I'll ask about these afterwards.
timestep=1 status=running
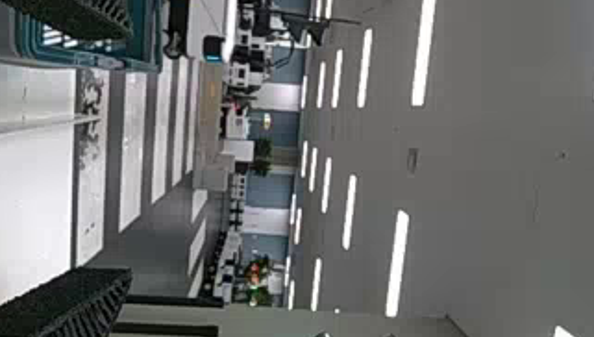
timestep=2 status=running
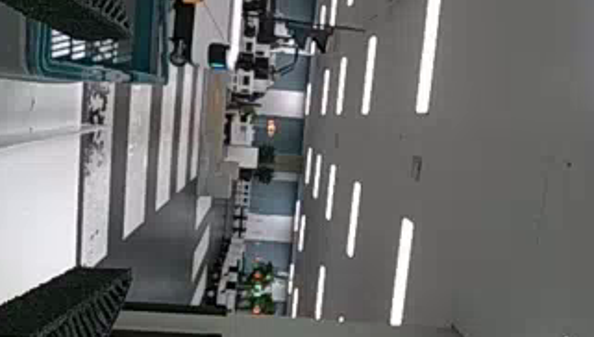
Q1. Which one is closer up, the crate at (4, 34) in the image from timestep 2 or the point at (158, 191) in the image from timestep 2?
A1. Of the crate at (4, 34) in the image from timestep 2 and the point at (158, 191) in the image from timestep 2, the shallower in depth is the crate at (4, 34) in the image from timestep 2.

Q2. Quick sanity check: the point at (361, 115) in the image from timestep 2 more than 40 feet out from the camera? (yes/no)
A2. No

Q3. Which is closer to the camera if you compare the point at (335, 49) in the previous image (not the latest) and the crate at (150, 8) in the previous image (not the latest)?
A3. From the camera's viewpoint, the closer of the point at (335, 49) in the previous image (not the latest) and the crate at (150, 8) in the previous image (not the latest) is the crate at (150, 8) in the previous image (not the latest).

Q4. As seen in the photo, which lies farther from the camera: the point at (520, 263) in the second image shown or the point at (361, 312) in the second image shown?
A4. Out of the point at (520, 263) in the second image shown and the point at (361, 312) in the second image shown, the one further from the camera is the point at (361, 312) in the second image shown.

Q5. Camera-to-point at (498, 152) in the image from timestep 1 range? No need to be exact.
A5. From the lens, the point at (498, 152) in the image from timestep 1 is about 9 feet away.

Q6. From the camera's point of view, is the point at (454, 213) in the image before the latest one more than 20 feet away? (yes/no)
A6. No

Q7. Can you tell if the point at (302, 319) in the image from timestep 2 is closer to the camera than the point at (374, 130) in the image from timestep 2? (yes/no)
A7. Yes

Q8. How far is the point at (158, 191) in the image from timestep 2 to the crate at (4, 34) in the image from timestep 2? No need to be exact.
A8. A string stretched from the point at (158, 191) in the image from timestep 2 to the crate at (4, 34) in the image from timestep 2 would measure 13 feet.

